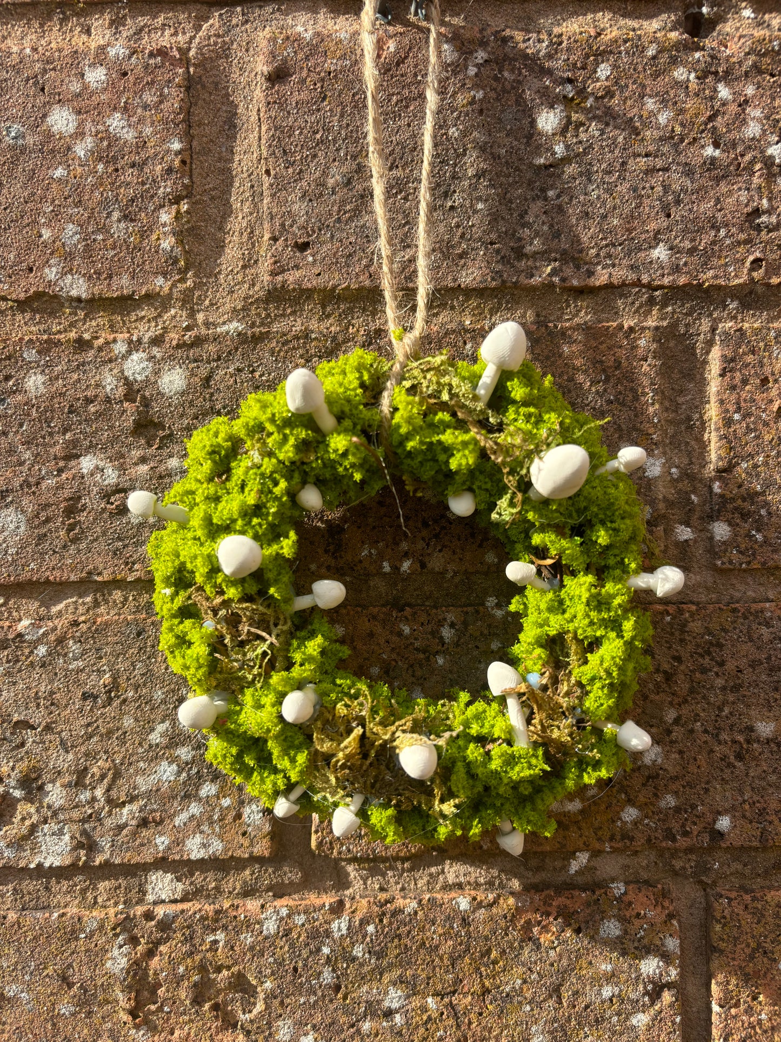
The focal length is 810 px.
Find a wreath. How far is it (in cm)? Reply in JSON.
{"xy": [301, 652], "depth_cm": 20.5}
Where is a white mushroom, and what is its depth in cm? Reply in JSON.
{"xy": [513, 704], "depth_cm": 20.2}
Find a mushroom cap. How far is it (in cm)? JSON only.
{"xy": [560, 471], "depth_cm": 18.9}
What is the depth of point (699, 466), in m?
0.234
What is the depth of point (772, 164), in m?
0.231
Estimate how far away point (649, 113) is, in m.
0.230
